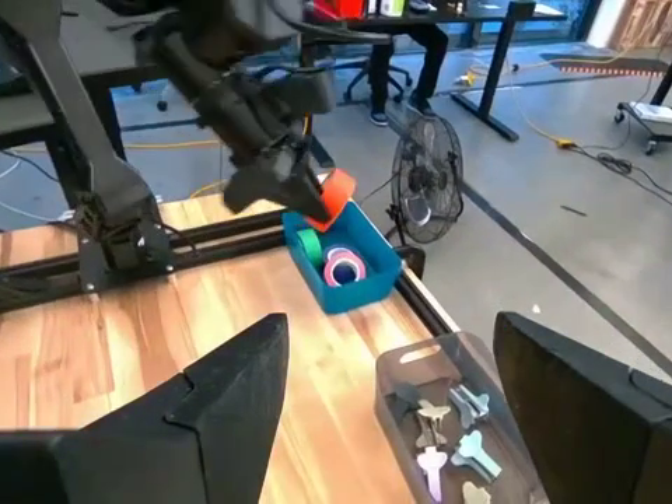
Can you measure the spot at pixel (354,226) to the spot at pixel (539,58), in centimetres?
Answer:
479
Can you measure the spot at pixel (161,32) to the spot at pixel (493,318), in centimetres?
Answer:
174
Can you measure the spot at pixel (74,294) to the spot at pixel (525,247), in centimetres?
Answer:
203
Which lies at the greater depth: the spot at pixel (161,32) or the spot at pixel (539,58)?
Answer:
spot at pixel (539,58)
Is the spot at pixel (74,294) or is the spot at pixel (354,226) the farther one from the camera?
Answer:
spot at pixel (354,226)
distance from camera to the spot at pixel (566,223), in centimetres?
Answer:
240
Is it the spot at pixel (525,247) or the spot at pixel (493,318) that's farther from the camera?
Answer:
spot at pixel (525,247)
